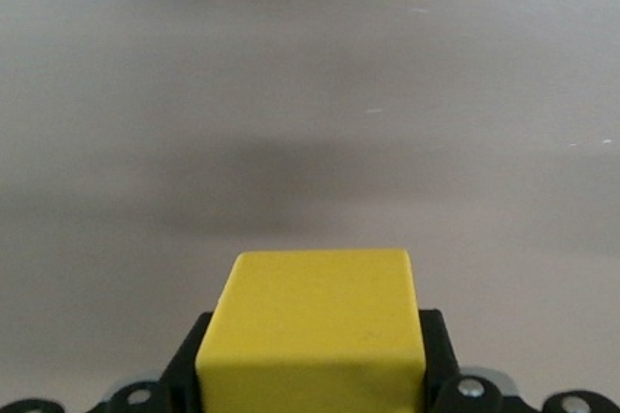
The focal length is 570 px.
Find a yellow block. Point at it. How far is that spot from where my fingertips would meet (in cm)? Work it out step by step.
Where the fingertips would meet: at (320, 337), depth: about 16.4 cm
Yellow block: at (313, 362), depth: about 11.9 cm
Forward = object depth - fingertip depth = 11.9 - 16.4 = -4.5 cm
Right of the fingertips: about 0.2 cm
Down from the fingertips: about -1.1 cm
Distance = sqrt(forward^2 + right^2 + down^2) = sqrt((-4.5)^2 + 0.2^2 + (-1.1)^2) = 4.6 cm
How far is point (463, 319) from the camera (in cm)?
31.9
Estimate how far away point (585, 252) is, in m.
0.298
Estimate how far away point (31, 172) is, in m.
0.318
